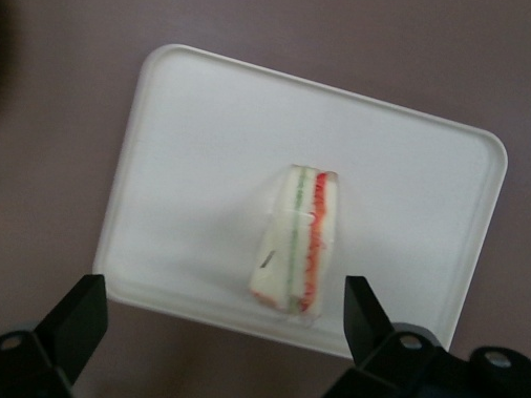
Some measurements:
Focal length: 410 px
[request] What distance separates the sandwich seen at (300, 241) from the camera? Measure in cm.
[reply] 37.6
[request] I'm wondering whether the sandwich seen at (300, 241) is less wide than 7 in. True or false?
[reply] True.
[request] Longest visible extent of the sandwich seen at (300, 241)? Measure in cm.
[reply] 14.1
